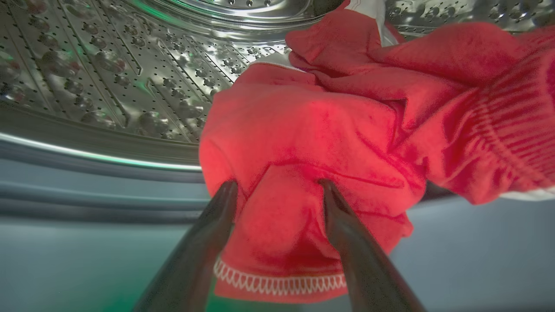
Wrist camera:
The spot at column 102, row 184 lies at roughly 118 millimeters from the camera.
Of the spot at column 143, row 154 and the spot at column 117, row 234, nearest the camera position is the spot at column 117, row 234.
A string stretched from the spot at column 102, row 184 to the grey gasket @ column 86, row 190 would measure 8 millimeters.
The distance from the spot at column 126, row 147 to the spot at column 88, row 183 is 35 millimeters.
Measured point to point, the spot at column 53, row 215 and the spot at column 61, row 258 are 21 millimeters apart.
The grey gasket @ column 86, row 190 is at a depth of 112 millimeters.
